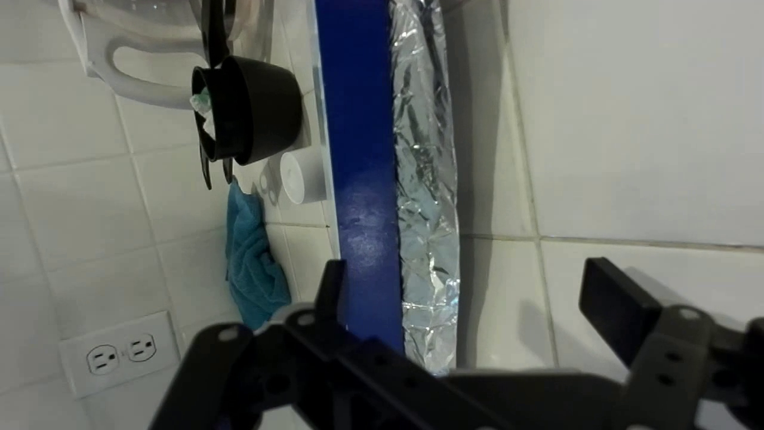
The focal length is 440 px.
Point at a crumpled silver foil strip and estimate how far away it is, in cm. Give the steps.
Pixel: (425, 203)
Opposite edges: (397, 187), (456, 184)
Apparent span = sqrt((456 - 397)**2 + (187 - 184)**2) = 59 px
Real span ~ 3.0 cm
Distance = focal length * real span / apparent span = 440 * 3.0 / 59 = 22.4 cm
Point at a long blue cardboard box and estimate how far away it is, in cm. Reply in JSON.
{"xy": [363, 150], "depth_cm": 21.1}
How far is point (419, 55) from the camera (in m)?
0.192
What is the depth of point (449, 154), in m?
0.207
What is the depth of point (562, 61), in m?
0.176
